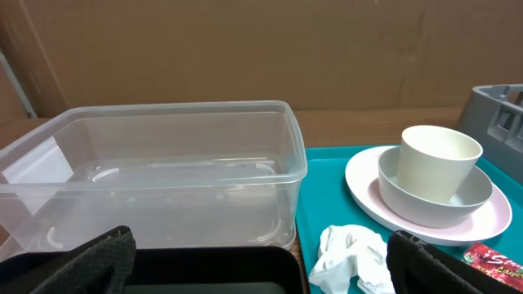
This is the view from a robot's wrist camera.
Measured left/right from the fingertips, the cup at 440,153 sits 20cm right.
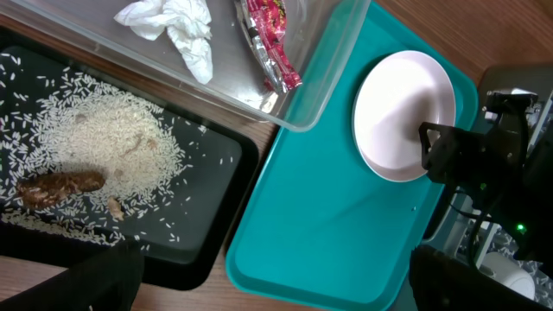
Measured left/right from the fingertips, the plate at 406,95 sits 19cm right.
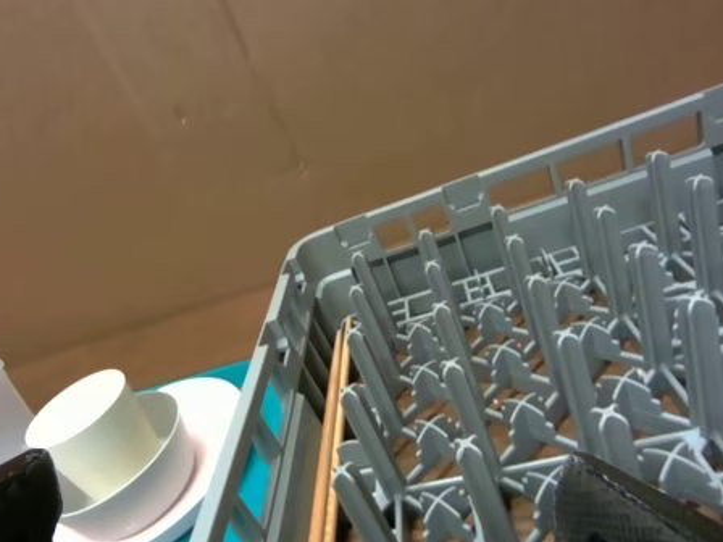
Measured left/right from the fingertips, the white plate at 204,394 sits 9cm left.
